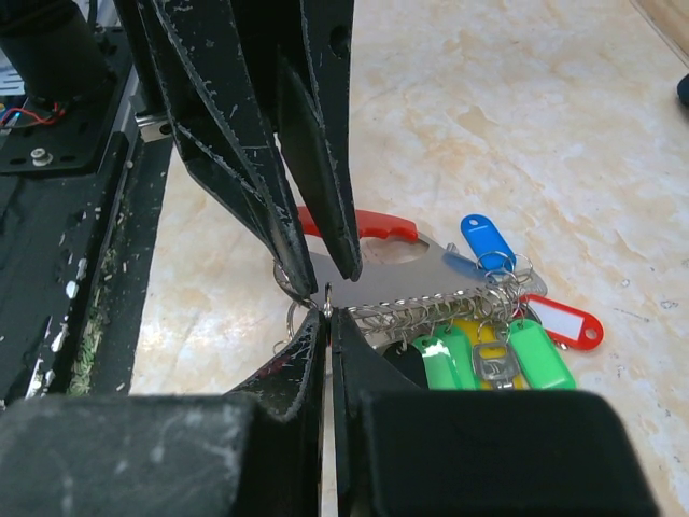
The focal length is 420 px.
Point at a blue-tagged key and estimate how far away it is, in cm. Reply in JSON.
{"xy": [491, 250], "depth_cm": 25.6}
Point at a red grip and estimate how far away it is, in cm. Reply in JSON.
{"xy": [371, 223], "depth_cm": 26.1}
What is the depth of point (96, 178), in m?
0.304
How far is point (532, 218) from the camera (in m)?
0.285
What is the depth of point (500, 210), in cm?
28.9
